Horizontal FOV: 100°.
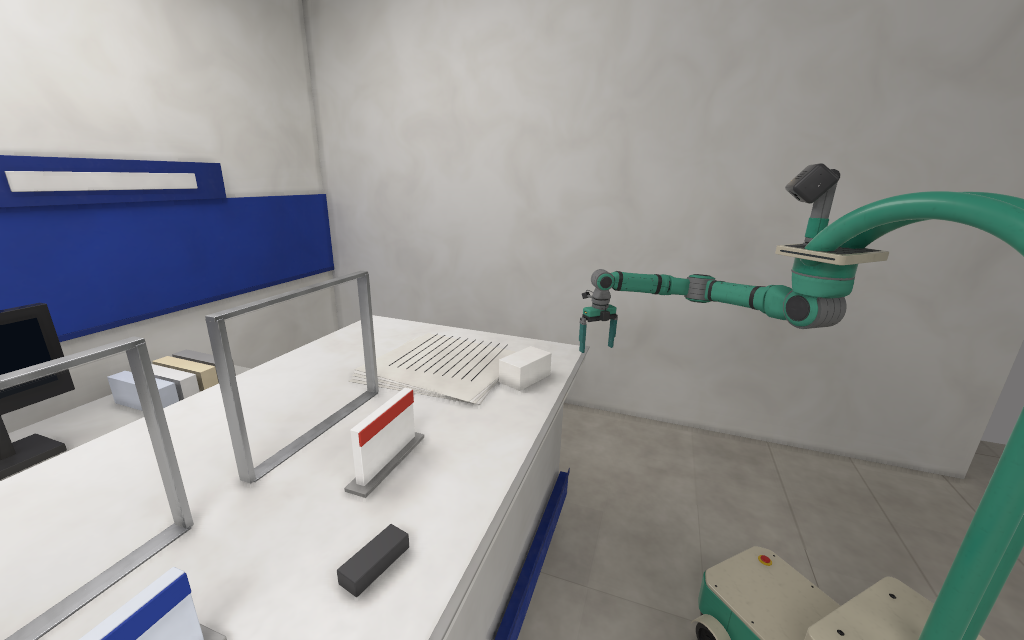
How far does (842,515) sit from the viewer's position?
2.174 m

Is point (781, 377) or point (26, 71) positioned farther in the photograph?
point (781, 377)

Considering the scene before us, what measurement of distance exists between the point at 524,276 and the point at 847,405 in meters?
2.118

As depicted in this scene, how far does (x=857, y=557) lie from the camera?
193.2 centimetres

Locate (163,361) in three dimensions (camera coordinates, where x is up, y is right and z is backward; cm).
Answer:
(-19.6, -164.4, -203.2)

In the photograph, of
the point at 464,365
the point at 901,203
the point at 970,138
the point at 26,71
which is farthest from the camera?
the point at 970,138

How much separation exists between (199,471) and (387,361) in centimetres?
70.5

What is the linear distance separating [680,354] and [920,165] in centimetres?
151.0

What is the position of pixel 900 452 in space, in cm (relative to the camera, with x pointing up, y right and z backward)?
(-77.9, 228.5, -253.3)

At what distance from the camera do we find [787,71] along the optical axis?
86.49 inches

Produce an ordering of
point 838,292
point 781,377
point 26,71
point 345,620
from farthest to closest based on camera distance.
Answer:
point 781,377
point 26,71
point 838,292
point 345,620

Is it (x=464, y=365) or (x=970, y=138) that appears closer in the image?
(x=464, y=365)

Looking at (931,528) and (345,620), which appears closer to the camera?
(345,620)

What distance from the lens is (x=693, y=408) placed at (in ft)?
9.433

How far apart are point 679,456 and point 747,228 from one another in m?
1.397

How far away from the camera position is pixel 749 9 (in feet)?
7.139

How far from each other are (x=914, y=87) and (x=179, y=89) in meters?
3.724

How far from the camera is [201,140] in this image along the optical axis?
246.1 centimetres

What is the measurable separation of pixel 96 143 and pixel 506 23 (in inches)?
86.87

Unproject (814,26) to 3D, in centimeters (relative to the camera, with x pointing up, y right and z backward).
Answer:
(143.9, 148.3, -211.2)

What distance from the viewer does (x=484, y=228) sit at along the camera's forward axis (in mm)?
3003

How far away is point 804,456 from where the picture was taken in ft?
8.646

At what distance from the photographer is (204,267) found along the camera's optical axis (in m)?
2.544
